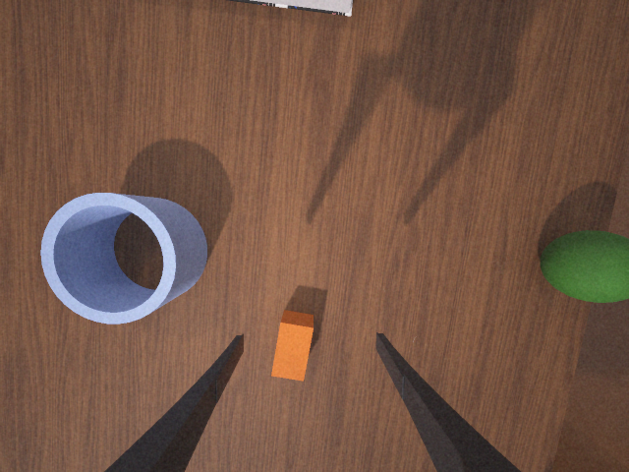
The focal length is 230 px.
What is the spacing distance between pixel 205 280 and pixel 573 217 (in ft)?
1.12

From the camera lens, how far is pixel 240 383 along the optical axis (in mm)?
219

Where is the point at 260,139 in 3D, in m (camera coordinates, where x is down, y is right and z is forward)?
(-0.084, -0.047, 0.197)

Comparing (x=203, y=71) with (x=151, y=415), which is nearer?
(x=203, y=71)

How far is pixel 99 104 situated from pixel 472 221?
1.120 ft

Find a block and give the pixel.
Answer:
(293, 345)

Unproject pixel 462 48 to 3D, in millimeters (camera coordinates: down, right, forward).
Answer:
(-158, 125, 191)

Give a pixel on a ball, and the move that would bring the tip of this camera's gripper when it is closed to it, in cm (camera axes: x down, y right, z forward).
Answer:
(589, 265), offset (-4.3, 20.1, 2.4)

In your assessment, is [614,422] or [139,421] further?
[614,422]

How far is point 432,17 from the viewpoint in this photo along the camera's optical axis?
0.618 ft

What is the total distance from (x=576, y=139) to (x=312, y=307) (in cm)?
27.8

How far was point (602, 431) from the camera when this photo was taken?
0.27 metres

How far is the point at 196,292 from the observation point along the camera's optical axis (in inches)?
8.25

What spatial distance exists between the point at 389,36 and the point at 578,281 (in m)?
0.24

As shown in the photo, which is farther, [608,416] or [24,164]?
[608,416]

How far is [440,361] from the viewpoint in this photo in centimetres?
21.8

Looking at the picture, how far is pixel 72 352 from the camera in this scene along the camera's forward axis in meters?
0.21

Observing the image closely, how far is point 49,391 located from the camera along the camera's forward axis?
0.715 feet

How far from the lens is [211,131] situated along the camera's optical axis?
0.20m
